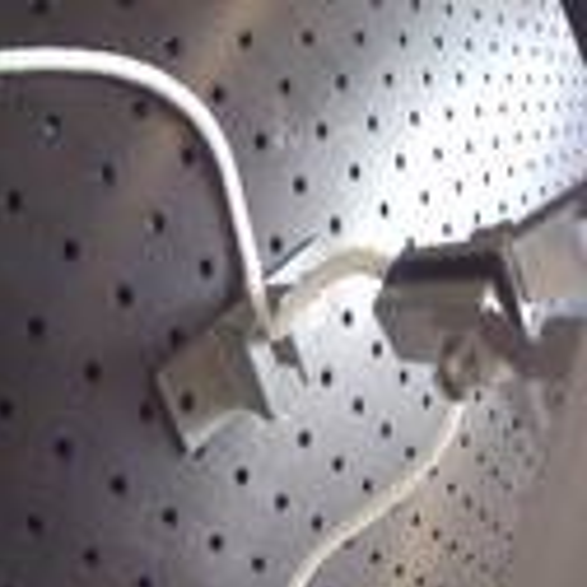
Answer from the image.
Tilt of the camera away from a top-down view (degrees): 36
